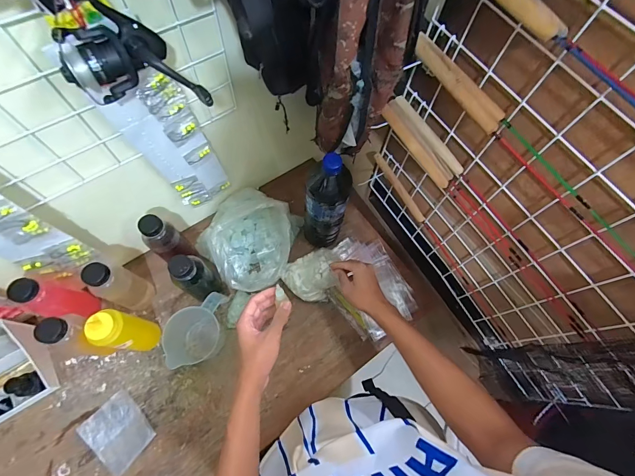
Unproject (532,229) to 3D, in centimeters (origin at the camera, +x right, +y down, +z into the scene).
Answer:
(32.4, -1.4, 48.8)

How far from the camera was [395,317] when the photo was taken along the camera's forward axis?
1.810 ft

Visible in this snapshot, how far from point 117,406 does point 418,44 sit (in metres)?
0.818

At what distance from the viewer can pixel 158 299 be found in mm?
724

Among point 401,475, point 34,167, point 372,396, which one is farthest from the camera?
point 372,396

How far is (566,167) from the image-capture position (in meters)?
0.406

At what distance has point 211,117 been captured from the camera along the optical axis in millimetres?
561

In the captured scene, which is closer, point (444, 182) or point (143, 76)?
point (143, 76)

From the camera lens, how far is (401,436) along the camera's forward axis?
38.8cm

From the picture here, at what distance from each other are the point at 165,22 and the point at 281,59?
0.145m

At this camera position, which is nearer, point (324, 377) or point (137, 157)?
point (137, 157)

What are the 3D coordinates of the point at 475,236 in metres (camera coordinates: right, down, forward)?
(0.295, -0.003, 0.605)

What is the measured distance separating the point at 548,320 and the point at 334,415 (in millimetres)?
388

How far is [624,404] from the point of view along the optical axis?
1.566ft

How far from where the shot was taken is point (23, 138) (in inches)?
16.15

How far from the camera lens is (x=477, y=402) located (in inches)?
17.34

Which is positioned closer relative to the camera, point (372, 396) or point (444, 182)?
point (444, 182)

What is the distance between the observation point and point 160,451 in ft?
2.046

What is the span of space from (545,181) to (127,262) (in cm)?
81.7

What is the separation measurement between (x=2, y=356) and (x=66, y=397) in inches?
5.45

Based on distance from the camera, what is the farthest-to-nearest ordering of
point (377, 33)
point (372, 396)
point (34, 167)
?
point (372, 396) → point (34, 167) → point (377, 33)

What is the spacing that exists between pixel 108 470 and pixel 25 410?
0.198 meters

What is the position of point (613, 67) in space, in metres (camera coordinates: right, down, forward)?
(0.294, -0.170, 0.316)
